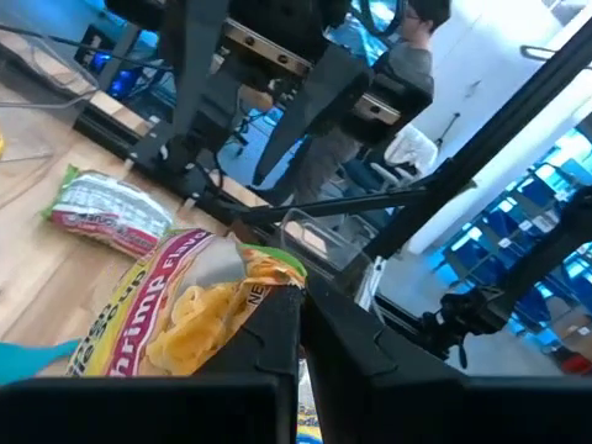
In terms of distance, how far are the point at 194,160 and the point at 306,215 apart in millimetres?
196

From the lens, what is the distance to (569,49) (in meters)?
0.557

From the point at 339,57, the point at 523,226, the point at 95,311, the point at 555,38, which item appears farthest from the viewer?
the point at 523,226

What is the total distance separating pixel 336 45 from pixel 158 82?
3.081 metres

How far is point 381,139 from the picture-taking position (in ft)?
0.830

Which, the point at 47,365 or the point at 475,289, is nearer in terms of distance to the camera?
the point at 47,365

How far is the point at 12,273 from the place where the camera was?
32.8cm

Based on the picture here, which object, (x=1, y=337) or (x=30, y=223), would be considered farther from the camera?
(x=30, y=223)

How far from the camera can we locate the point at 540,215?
4207 millimetres

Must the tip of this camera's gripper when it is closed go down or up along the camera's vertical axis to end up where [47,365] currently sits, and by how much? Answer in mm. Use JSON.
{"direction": "down", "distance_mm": 90}

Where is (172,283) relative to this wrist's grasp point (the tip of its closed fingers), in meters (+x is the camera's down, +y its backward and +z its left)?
(-0.002, -0.008, 0.040)

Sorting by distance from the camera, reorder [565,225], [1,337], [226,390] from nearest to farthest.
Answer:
[226,390], [1,337], [565,225]

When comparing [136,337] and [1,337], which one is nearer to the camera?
[136,337]

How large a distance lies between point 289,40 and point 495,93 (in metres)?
4.308

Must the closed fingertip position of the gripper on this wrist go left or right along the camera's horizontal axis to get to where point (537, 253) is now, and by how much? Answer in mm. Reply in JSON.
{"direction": "right", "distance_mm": 410}

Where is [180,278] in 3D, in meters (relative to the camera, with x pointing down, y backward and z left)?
(0.017, -0.117, 0.035)

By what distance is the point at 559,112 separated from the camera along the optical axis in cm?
390.7

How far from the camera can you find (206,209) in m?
0.637

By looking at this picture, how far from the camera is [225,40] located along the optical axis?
21.6cm

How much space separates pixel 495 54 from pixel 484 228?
5.793ft

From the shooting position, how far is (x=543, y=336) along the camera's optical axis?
15.680 ft

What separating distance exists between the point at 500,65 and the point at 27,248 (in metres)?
4.365

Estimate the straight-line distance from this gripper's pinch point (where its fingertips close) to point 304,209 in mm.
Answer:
532

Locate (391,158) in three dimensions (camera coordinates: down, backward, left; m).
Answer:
(-0.543, -3.490, -0.810)

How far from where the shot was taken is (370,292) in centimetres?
67.1

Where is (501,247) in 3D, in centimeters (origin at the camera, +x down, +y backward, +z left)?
(26.8, -434.3, -215.2)

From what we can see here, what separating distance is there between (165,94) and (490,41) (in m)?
2.978
